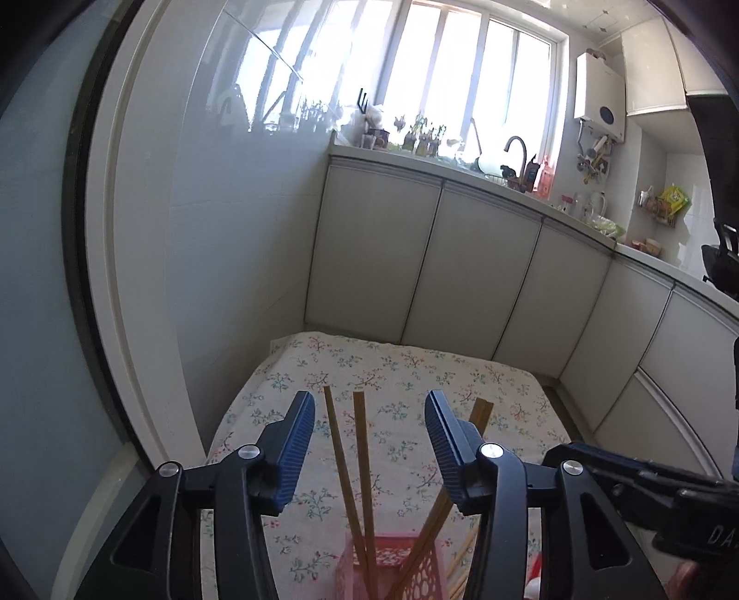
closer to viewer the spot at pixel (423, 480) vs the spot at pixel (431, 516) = the spot at pixel (431, 516)
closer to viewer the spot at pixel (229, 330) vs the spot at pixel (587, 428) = the spot at pixel (229, 330)
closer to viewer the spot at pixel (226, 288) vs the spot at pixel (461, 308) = the spot at pixel (226, 288)
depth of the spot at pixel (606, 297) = 88.2 cm
